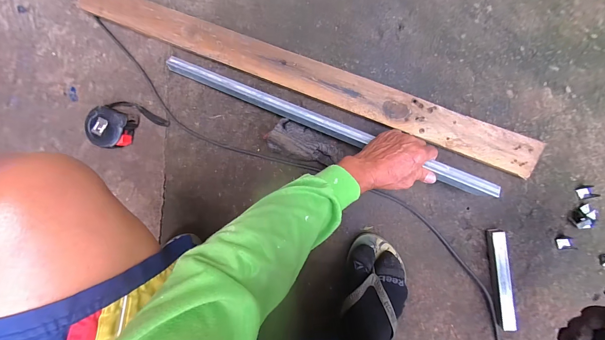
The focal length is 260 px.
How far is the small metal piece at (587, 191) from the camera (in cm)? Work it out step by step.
Endpoints: (578, 198), (599, 194)
Real size ≈ 3.5 cm
Size in the image = √((599 − 578)² + (198 − 194)²) = 21 px
Depth = focal length × real size / size in the image = 260 × 3.5 / 21 = 43.3 cm
